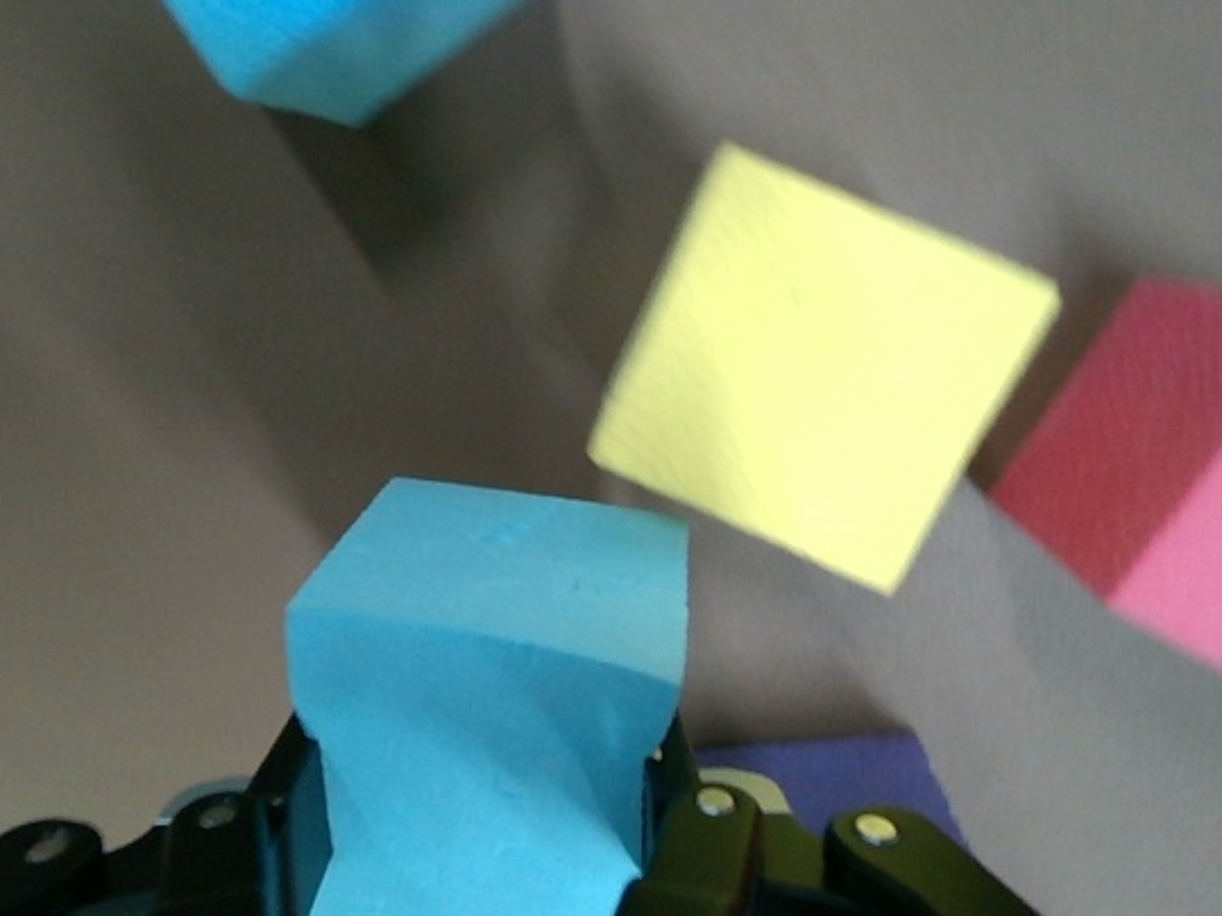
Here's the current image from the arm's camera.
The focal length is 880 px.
Question: Estimate the small matte yellow foam cube's real width, not how big it looks in the image. Report lengths in centimeters. Number only.
Answer: 5.9

Question: depth from camera for the small matte yellow foam cube
Report lengths in centimeters. Number only.
Answer: 14.5

